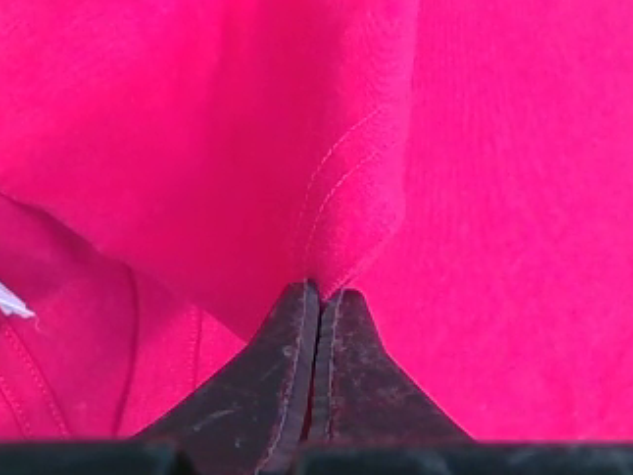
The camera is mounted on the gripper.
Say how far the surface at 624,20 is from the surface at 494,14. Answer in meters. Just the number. 0.067
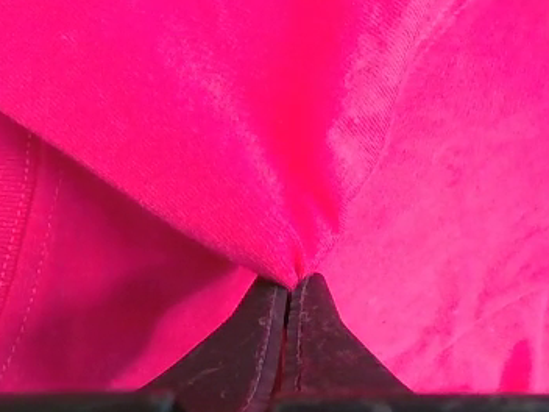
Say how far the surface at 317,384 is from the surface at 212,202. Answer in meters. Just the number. 0.066
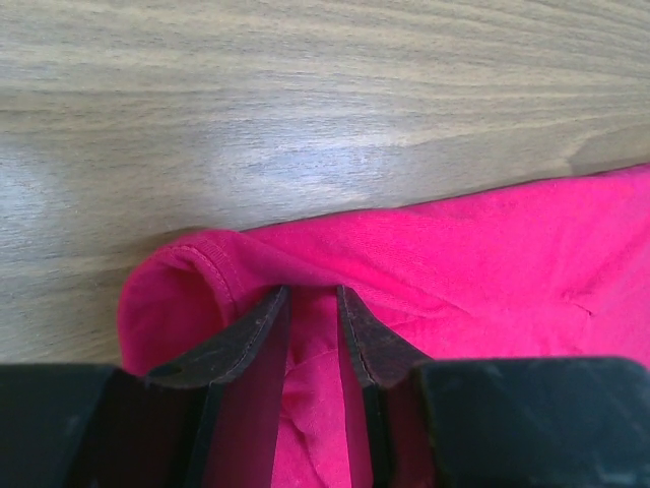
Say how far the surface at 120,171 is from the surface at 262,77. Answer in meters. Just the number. 0.056
